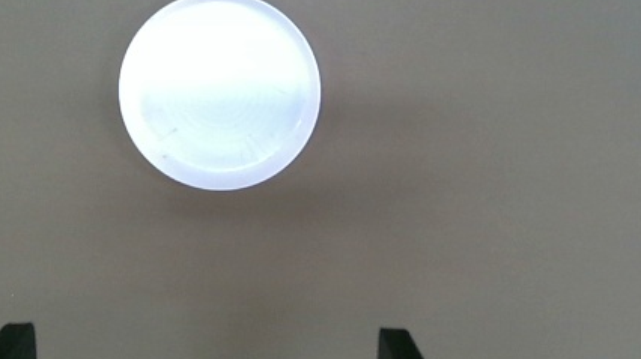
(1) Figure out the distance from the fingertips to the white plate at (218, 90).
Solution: 39.6 centimetres
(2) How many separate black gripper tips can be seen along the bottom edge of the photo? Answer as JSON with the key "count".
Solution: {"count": 2}
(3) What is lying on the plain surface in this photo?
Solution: A round white plate-like object
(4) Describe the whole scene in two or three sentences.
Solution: A round, shiny white object that looks like a plate lies on a plain brownish-grey surface, towards the upper left and slightly cut off by the top edge. Dark gripper tips show at the bottom edge of the photo. The rest of the surface is empty.
